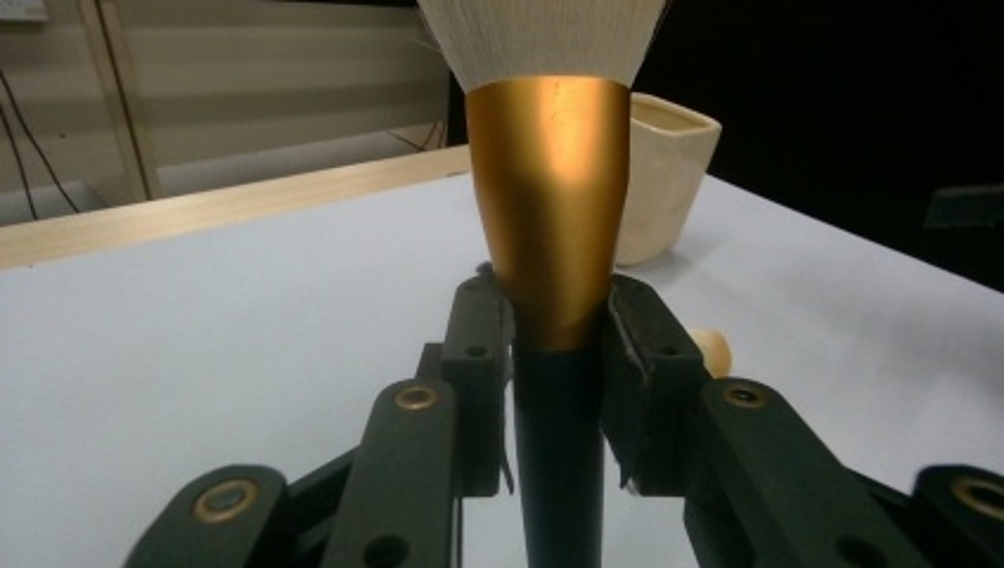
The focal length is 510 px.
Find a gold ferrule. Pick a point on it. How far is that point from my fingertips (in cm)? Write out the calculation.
Where the fingertips would meet: pixel (549, 313), depth ≈ 11.2 cm
Gold ferrule: pixel (548, 124), depth ≈ 7.3 cm
Forward = object depth − fingertip depth = 7.3 − 11.2 = -3.9 cm
Right of the fingertips ≈ -0.4 cm
Down from the fingertips ≈ -2.9 cm
Distance = √(forward² + right² + down²) = √((-3.9)² + (-0.4)² + (-2.9)²) = 4.9 cm
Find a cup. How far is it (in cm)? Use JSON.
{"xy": [673, 136], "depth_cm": 32.5}
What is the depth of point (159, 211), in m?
0.394
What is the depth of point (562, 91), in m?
0.073
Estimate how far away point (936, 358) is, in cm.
35.6
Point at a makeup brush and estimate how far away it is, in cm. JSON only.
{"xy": [545, 55], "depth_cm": 7.1}
